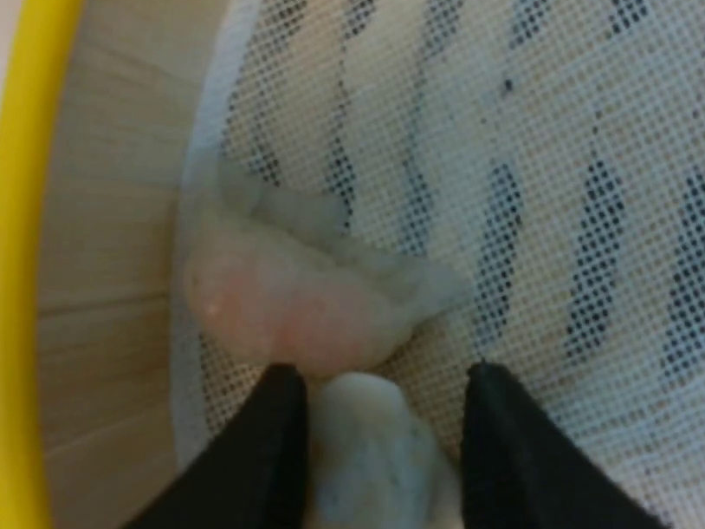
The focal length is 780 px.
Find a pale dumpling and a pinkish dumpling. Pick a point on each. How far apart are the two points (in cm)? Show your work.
Pale dumpling: pixel (367, 466), depth ≈ 10.3 cm
Pinkish dumpling: pixel (289, 302), depth ≈ 11.4 cm
Offset across the image ≈ 2.4 cm
Depth offset = 11.4 - 10.3 = 1.1 cm
Total distance = √(offset across the image² + depth offset²) = √(2.4² + 1.1²) = 2.6 cm
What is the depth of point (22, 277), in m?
0.10
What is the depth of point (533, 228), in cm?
11.1
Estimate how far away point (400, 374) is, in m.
0.12
